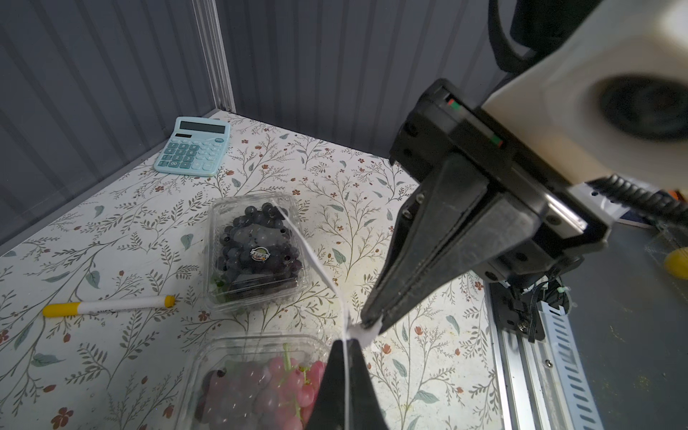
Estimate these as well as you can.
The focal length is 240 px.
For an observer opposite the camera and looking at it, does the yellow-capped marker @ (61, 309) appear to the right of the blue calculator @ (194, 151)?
yes
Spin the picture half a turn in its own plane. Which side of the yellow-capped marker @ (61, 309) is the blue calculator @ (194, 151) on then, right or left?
left
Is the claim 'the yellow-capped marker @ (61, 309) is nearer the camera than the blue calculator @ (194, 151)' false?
no
